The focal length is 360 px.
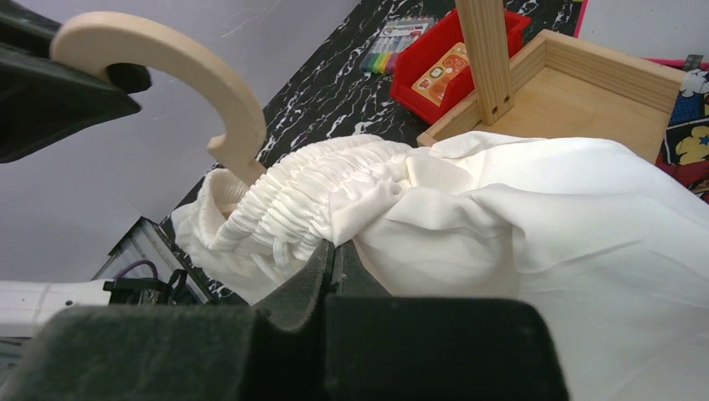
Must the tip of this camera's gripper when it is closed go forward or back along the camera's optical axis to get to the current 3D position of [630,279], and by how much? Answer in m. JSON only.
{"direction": "back", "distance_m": 0.024}

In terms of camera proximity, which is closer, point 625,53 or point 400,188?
point 400,188

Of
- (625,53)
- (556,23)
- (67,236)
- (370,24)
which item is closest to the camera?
(625,53)

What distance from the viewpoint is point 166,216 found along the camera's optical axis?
0.73 m

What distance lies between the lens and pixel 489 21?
38.0 centimetres

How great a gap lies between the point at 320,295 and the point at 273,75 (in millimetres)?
772

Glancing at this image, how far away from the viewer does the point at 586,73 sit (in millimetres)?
466

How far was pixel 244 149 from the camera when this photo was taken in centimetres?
16.4

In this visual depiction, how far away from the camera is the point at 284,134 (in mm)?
685

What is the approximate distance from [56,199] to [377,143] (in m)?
0.68

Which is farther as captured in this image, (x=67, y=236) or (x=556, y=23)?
(x=67, y=236)

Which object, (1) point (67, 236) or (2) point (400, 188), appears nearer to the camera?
(2) point (400, 188)

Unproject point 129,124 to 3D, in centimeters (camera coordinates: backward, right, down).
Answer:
(-63.6, -40.0, -14.1)

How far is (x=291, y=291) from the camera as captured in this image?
3.53 inches

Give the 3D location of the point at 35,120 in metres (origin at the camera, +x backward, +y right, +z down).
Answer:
(-0.147, -0.131, -0.034)

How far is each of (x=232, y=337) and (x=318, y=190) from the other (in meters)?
0.12

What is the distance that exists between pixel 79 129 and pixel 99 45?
0.05 m

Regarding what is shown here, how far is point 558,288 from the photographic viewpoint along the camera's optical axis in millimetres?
136

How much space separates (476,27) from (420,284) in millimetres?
331

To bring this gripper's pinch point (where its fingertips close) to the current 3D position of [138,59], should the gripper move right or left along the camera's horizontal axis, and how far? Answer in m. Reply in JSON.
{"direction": "left", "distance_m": 0.067}

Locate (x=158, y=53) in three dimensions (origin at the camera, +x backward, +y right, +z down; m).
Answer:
(-0.120, -0.066, -0.050)

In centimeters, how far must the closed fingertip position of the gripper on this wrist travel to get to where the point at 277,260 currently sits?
2.9

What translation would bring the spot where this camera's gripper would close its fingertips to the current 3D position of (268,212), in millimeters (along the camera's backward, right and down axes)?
(-7, -29, -14)

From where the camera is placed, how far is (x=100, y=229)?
680 mm

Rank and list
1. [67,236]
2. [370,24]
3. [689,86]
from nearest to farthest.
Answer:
[689,86] → [67,236] → [370,24]

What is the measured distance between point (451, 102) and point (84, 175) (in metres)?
0.62

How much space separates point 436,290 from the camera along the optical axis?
0.499ft
